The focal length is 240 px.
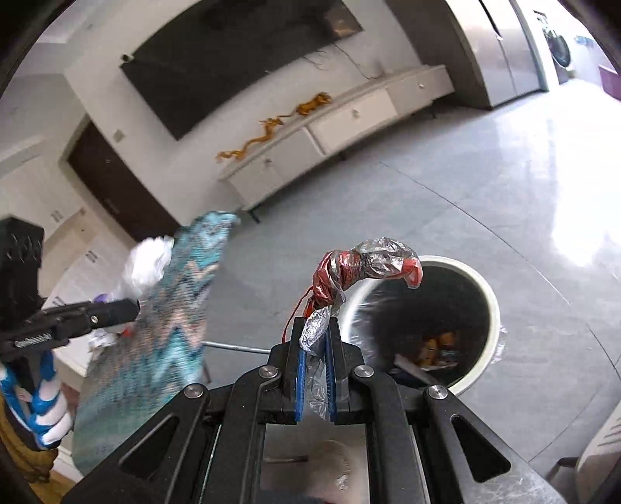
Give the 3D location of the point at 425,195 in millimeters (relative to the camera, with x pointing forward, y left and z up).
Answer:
(869, -445, 277)

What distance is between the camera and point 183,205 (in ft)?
5.460

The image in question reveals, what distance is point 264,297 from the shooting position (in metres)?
0.978

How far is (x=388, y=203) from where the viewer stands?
96.1 centimetres

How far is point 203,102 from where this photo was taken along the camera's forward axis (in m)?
1.206

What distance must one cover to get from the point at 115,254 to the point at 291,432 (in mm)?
2708

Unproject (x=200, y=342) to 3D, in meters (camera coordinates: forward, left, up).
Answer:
(0.241, 0.131, -0.091)

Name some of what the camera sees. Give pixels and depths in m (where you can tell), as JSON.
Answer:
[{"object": "dark screen", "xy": [233, 58]}, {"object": "long white cabinet", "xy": [349, 116], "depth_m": 1.275}]

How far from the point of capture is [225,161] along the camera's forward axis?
1.512 metres

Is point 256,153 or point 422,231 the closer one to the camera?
point 422,231

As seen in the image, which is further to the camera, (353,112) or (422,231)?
(353,112)

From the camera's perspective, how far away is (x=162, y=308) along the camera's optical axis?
280 mm

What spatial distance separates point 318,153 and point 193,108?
0.930m

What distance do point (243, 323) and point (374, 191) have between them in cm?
83.6

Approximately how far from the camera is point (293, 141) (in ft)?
4.289

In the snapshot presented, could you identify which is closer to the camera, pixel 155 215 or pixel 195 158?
pixel 195 158

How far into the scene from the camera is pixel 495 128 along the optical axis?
904 mm

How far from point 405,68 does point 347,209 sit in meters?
1.386
